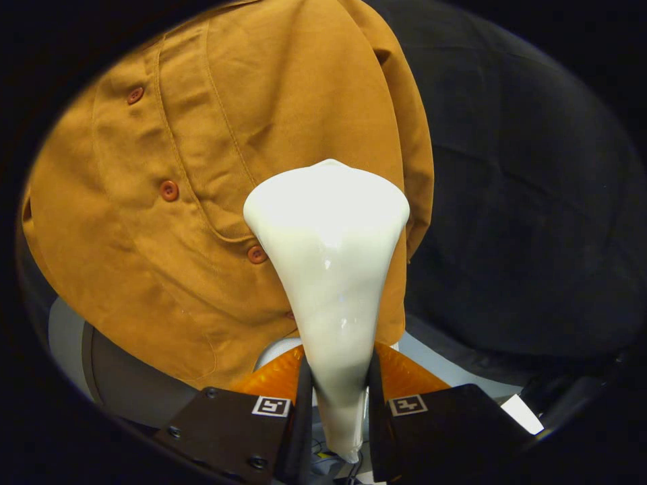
Is the surface at (x=450, y=321) set back farther from the camera than the surface at (x=373, y=124)?
(A) No (B) Yes
-> B
In terms of distance from the camera, does the surface at (x=267, y=102) exceed the surface at (x=445, y=323)?
(A) Yes (B) No
-> B
what is distance of the surface at (x=460, y=215) to the camera
(A) 164 mm (B) 287 mm (C) 94 mm (D) 501 mm
-> D
Could you estimate how far the surface at (x=239, y=231) is from the camera?
(A) 218 mm (B) 153 mm (C) 75 mm (D) 107 mm
-> B
Looking at this photo, what's the depth of the surface at (x=443, y=242)?
(A) 174 mm (B) 572 mm (C) 1036 mm (D) 315 mm
-> B
Distance from the surface at (x=373, y=124) to the surface at (x=443, y=242)?
(A) 527 mm (B) 313 mm (C) 186 mm (D) 110 mm
-> A
